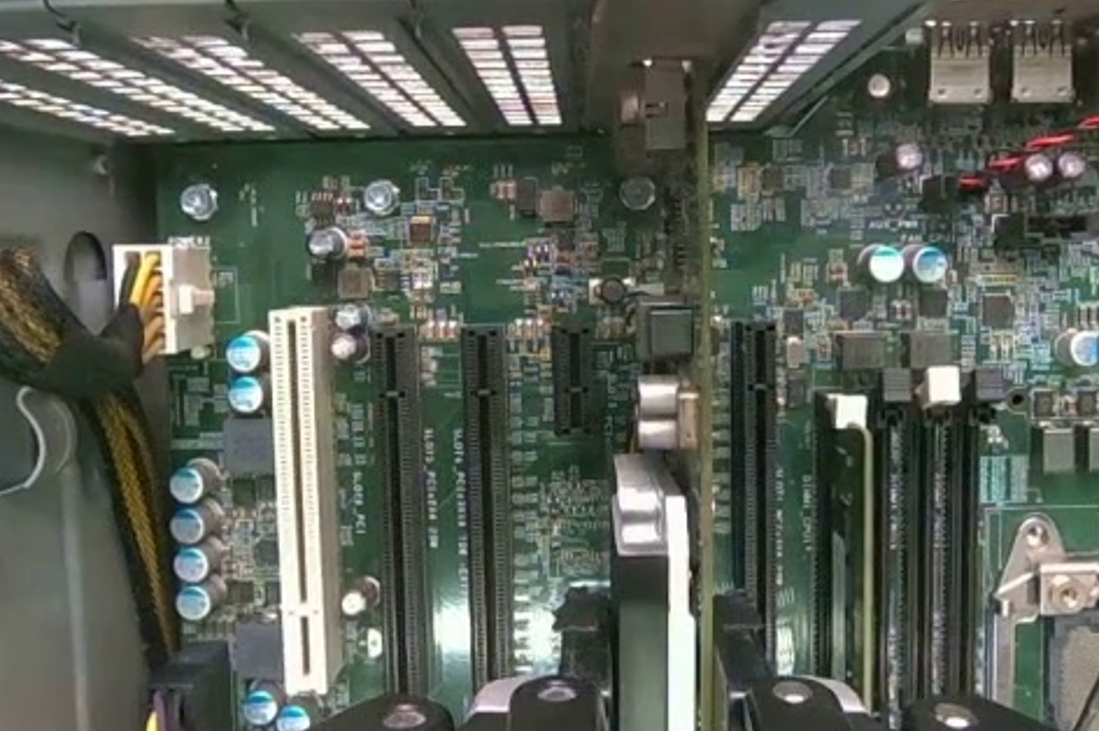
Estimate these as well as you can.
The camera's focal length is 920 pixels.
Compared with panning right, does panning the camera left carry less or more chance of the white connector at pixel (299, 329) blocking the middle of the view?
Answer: More.
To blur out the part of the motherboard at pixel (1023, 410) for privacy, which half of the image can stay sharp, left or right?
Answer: Left.
